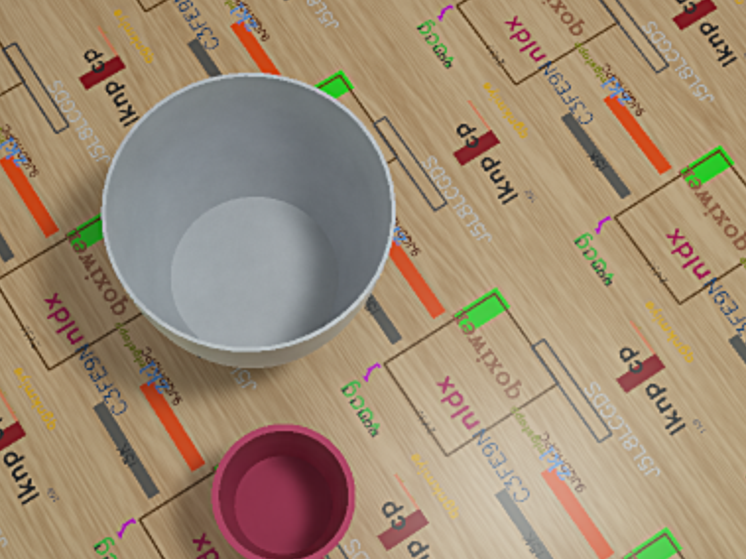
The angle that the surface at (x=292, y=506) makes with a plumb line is 90 deg.
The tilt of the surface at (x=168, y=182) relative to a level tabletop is 78 deg.
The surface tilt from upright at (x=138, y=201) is 8 deg.
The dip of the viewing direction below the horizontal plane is 73 deg.
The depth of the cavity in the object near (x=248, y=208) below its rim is 11 cm.
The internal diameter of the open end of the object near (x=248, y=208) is 13 cm.
